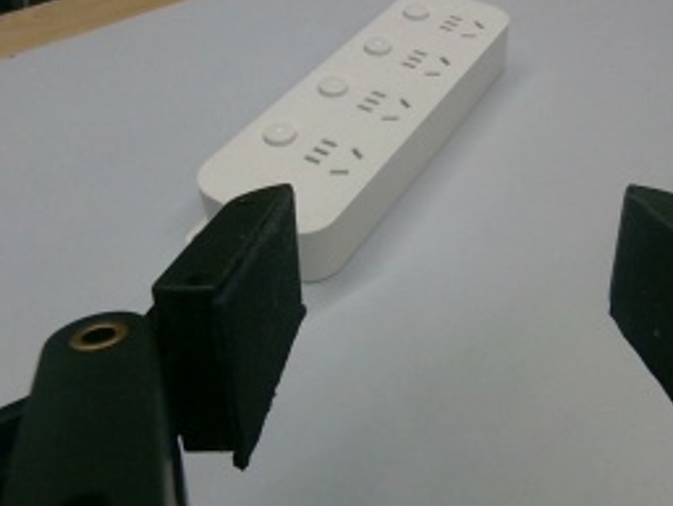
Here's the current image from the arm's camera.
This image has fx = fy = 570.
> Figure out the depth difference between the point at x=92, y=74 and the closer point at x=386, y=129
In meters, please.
Subtracting the depth of the point at x=386, y=129 from that of the point at x=92, y=74 gives 0.102 metres.
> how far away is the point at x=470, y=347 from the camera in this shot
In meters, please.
In this image, the depth of the point at x=470, y=347 is roughly 0.220 metres.
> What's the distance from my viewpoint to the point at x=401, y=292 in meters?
Relative to the camera, the point at x=401, y=292 sits at a depth of 0.240 metres.
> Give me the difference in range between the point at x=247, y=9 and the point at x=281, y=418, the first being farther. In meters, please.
The range offset of the point at x=247, y=9 beyond the point at x=281, y=418 is 0.191 metres.
